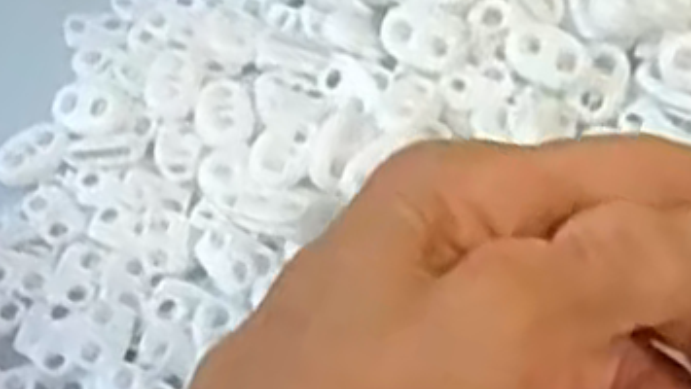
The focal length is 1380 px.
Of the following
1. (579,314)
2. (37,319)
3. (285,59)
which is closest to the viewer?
(579,314)

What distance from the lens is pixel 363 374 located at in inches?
9.00

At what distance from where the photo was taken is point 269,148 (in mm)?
352

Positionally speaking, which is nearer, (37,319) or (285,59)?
(37,319)

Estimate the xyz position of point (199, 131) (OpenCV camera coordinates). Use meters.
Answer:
(-0.038, -0.017, 0.362)

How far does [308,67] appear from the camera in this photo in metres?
0.372

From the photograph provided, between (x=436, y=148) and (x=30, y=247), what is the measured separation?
12.9 cm

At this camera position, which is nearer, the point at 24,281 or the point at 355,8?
the point at 24,281

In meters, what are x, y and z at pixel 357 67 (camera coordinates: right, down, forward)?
(0.003, -0.034, 0.368)

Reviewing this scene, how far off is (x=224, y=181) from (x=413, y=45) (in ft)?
0.204

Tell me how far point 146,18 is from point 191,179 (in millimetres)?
60

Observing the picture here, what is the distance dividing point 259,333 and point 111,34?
0.170 m

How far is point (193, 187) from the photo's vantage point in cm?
35.3

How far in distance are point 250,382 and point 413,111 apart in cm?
13.7

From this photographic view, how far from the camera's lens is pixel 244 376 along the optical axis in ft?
0.781

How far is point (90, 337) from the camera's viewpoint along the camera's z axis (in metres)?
0.330

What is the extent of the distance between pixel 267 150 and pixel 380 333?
0.419 ft

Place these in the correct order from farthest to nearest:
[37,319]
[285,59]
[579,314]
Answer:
[285,59], [37,319], [579,314]

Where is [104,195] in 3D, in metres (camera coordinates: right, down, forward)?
(-0.063, 0.000, 0.356)

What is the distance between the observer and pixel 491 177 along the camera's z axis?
261 millimetres

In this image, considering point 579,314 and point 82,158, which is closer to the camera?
point 579,314

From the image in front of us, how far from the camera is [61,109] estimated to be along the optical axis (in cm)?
36.8

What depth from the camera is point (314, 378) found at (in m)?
0.232
